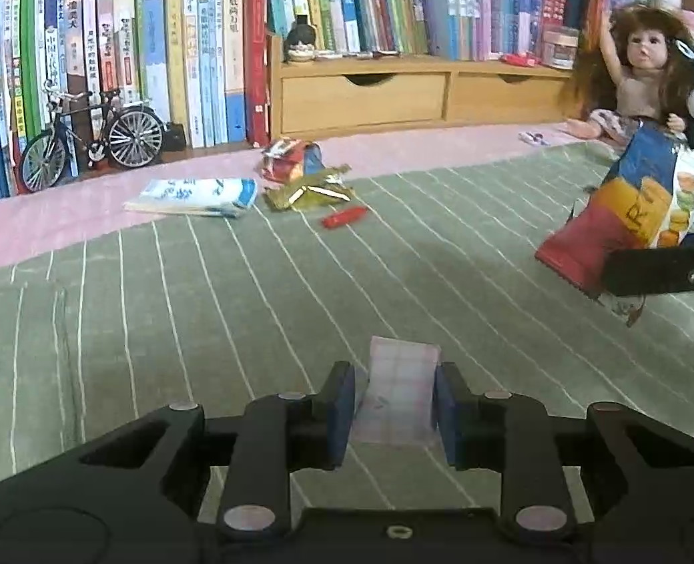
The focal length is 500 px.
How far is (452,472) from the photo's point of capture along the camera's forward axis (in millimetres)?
211

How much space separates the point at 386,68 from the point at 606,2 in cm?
39.5

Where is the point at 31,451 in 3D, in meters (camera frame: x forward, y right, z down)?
(0.200, -0.155, 0.083)

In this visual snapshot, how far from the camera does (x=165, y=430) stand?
0.086m

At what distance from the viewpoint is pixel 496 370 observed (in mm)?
267

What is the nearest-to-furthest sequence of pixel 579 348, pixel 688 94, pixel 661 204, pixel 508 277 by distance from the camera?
pixel 661 204, pixel 579 348, pixel 508 277, pixel 688 94

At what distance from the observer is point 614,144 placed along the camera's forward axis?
63.3 cm

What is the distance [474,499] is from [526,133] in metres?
0.567

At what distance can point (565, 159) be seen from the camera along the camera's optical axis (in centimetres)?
55.9

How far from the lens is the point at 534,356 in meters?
0.278

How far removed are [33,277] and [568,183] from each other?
511 mm

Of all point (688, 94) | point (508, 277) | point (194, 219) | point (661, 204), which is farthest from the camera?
point (688, 94)

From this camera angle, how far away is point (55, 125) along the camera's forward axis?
450mm

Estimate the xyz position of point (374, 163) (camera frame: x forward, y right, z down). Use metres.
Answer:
(0.516, 0.027, -0.124)

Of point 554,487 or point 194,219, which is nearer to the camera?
point 554,487

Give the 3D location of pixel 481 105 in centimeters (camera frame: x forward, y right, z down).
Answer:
(66.9, 18.8, -25.1)

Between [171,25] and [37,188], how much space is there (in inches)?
9.03

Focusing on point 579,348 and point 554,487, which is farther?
point 579,348

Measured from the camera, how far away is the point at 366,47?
622 mm

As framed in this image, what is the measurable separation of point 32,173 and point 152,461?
496mm

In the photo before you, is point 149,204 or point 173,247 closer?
point 173,247

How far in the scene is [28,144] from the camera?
43.3 centimetres

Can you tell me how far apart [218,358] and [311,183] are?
203 mm
